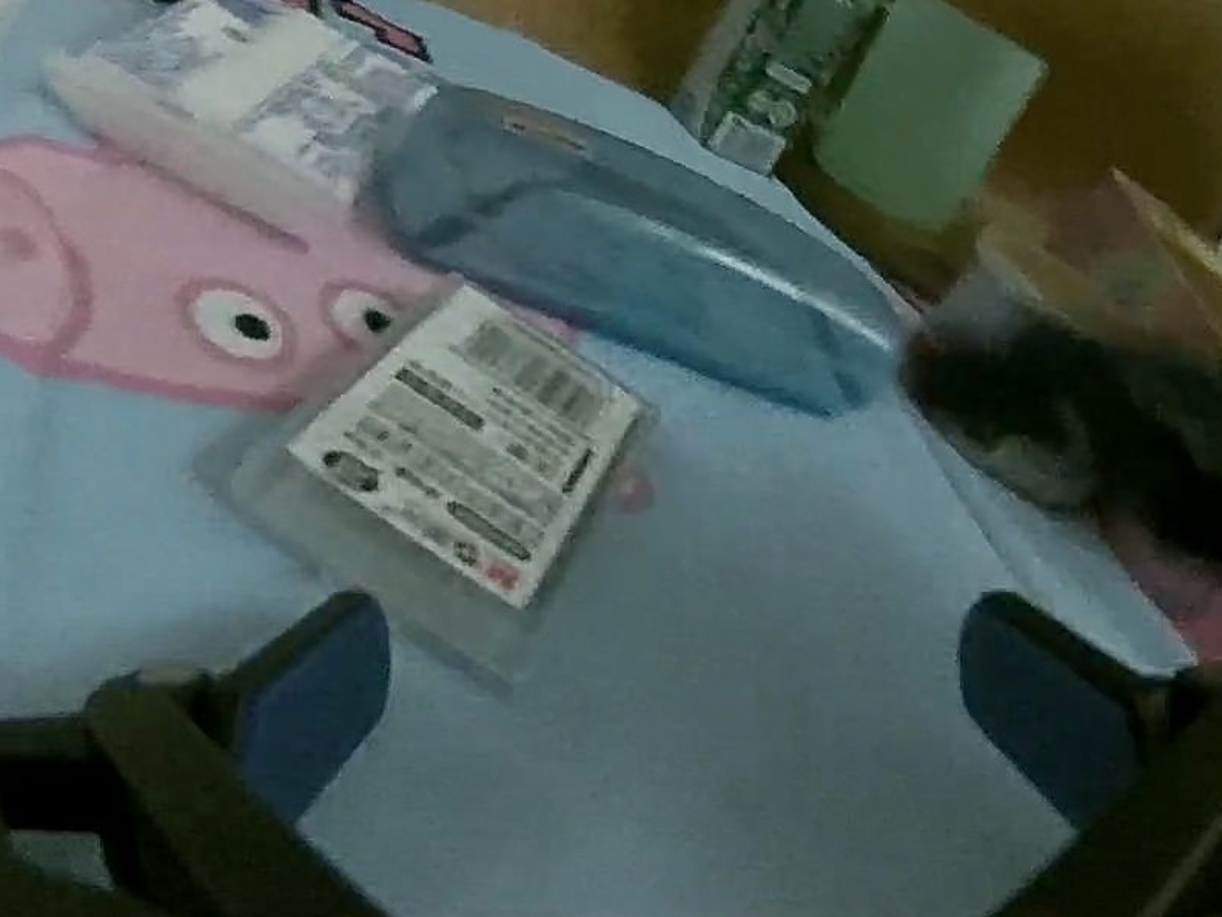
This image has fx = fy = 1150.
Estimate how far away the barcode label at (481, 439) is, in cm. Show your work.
Physical span ≈ 4.6 cm
Edges: (372, 368), (587, 509)
Span in pixels = √((587 − 372)² + (509 − 368)²) = 257 px
Distance from the camera = focal length × physical span ÷ span in pixels = 1150 × 4.6 ÷ 257 = 20.6 cm
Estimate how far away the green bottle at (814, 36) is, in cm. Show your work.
Physical span ≈ 4.8 cm
Edges: (761, 4), (853, 60)
Span in pixels = √((853 − 761)² + (60 − 4)²) = 108 px
Distance from the camera = focal length × physical span ÷ span in pixels = 1150 × 4.8 ÷ 108 = 51.1 cm
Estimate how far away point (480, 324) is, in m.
0.23
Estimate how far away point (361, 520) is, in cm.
16.7
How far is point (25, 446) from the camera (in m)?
0.15
